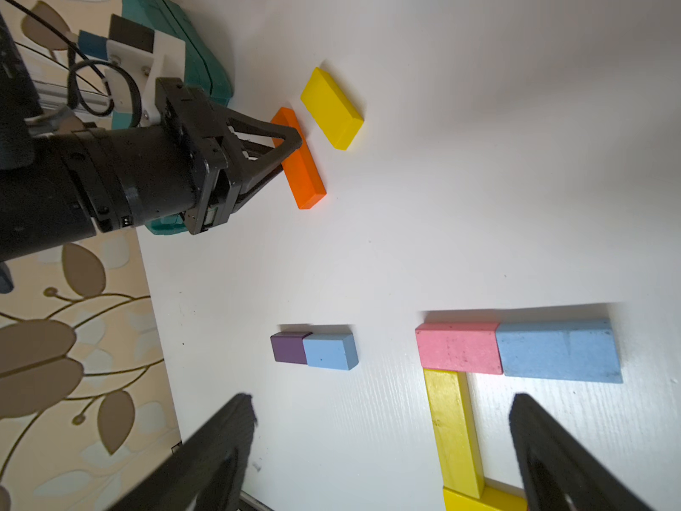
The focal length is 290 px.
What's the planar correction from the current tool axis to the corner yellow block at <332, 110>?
Left 3.7 cm; up 8.0 cm
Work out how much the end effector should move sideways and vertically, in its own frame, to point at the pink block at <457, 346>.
Right 5.5 cm; down 5.4 cm
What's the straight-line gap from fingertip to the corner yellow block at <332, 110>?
21.4 cm
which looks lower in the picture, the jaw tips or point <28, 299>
The jaw tips
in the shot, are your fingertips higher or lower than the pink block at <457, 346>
Lower
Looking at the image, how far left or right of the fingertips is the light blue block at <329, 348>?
Left 4.5 cm
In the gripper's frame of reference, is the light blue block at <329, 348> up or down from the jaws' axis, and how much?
Down 10.9 cm
